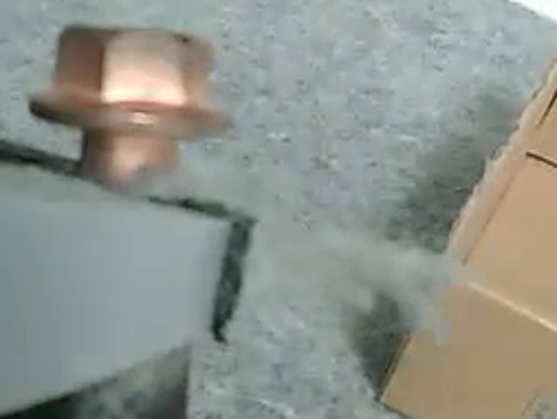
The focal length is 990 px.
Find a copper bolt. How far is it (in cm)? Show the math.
Position in the image: (126, 84)
Edges: (127, 182), (132, 30)
Span in pixels = sqrt((132 - 127)**2 + (182 - 30)**2) = 152 px
Actual span ~ 1.5 cm
Distance from the camera = focal length * actual span / span in pixels = 990 * 1.5 / 152 = 9.8 cm
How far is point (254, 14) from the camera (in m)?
0.415
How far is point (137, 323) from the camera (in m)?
0.086
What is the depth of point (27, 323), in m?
0.072
